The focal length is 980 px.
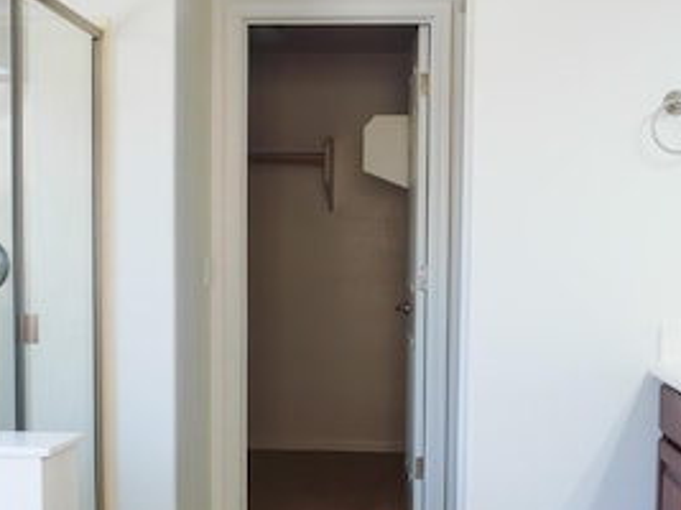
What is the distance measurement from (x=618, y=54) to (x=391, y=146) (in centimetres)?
224

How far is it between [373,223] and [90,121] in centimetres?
270

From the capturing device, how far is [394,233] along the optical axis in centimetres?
555

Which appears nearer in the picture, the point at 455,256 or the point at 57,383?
the point at 57,383

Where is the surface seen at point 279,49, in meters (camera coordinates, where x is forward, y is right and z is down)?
(5.46, -0.34, -1.12)

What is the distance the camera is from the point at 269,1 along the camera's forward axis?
3554 millimetres

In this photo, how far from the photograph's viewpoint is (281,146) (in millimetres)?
5566

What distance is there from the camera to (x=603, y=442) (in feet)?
8.72

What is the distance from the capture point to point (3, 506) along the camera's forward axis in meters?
1.90

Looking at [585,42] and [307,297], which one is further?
[307,297]

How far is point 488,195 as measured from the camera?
268 centimetres

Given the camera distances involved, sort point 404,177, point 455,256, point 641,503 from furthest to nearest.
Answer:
1. point 404,177
2. point 455,256
3. point 641,503

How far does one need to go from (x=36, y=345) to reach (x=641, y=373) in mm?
1653

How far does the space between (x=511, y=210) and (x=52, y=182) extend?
4.22ft

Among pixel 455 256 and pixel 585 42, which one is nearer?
pixel 585 42

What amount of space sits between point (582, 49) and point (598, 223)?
465 mm

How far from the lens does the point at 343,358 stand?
18.3 ft

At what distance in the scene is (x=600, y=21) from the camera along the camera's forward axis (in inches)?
105

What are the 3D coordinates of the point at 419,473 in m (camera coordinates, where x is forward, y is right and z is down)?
(3.67, 0.30, 0.83)

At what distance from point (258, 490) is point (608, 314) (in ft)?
7.89

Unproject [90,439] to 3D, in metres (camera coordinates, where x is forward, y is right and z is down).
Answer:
(2.98, -0.77, 0.57)

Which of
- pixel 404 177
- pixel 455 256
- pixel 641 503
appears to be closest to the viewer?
pixel 641 503

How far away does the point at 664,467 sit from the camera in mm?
2537
